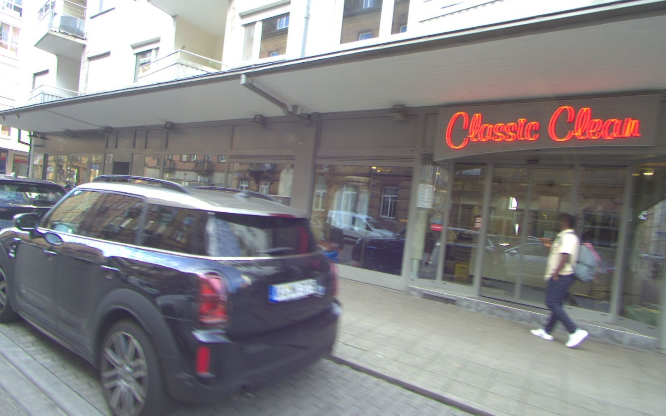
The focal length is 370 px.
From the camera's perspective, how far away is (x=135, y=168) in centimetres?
1216

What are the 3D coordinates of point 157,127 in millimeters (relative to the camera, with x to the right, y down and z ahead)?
(-5493, -2405, 11614)

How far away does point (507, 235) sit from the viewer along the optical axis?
10.0 metres

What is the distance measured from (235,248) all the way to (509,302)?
5493mm

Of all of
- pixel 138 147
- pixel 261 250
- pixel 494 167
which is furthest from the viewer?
pixel 138 147

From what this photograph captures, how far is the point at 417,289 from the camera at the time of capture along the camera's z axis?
22.0ft

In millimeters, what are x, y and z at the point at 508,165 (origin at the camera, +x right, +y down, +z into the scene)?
(3097, -714, 6602)

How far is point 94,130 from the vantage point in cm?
1386

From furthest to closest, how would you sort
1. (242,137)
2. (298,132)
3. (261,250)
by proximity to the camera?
(242,137)
(298,132)
(261,250)

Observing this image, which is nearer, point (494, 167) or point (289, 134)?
point (494, 167)

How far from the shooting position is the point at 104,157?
43.5ft

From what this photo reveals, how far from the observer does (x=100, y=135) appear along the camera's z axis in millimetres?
13650

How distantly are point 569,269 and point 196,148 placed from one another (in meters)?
9.26

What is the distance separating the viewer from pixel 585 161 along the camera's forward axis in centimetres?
591

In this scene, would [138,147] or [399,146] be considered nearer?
[399,146]

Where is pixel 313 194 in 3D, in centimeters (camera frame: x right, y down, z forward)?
(-43, -29, 815)

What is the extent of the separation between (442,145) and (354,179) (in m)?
2.12

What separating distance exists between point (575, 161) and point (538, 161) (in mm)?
524

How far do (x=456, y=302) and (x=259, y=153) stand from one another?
5.56 m

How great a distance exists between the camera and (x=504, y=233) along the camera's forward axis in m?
9.89

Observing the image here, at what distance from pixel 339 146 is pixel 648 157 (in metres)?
5.03

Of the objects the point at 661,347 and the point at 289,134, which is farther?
the point at 289,134

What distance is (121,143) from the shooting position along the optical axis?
12.8 m
